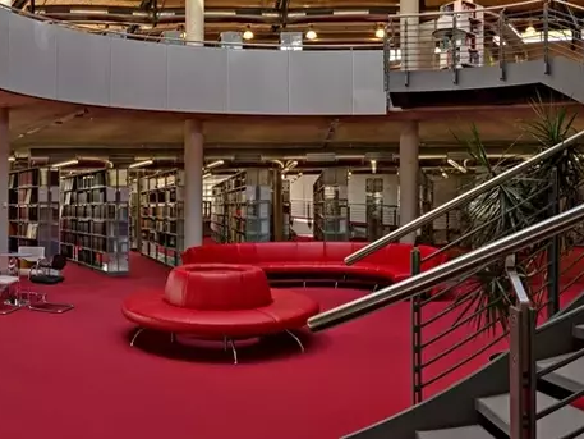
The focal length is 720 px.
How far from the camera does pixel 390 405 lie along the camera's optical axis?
495 cm

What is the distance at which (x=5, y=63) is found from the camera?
982 centimetres

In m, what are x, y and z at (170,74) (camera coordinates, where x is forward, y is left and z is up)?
(11.89, 1.91, 2.32)

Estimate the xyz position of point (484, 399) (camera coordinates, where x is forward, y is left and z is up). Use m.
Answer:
(3.18, -0.87, -0.82)

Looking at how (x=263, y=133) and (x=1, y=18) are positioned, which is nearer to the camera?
(x=1, y=18)

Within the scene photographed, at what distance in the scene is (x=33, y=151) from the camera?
17390mm

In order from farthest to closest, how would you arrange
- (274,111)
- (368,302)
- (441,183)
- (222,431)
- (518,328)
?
(441,183), (274,111), (222,431), (368,302), (518,328)

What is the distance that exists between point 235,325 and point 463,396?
355 centimetres

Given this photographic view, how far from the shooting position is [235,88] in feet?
39.4

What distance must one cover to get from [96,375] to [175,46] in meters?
7.02

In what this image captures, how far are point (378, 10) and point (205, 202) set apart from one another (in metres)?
7.52

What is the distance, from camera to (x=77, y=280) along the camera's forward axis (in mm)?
13368

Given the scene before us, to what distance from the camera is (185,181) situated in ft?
43.2

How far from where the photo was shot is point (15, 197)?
580 inches

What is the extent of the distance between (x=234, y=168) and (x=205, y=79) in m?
9.11

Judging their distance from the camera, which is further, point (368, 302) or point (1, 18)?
point (1, 18)

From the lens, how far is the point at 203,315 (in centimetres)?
692

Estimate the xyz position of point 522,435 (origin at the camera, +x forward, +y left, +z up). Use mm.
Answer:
(1951, -642, -604)

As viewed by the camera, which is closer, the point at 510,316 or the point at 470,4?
the point at 510,316

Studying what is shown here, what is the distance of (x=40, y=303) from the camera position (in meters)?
10.4

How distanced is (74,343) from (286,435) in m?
3.83

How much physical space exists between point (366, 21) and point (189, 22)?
6589 millimetres

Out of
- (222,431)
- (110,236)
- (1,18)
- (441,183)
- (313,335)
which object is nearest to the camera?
(222,431)
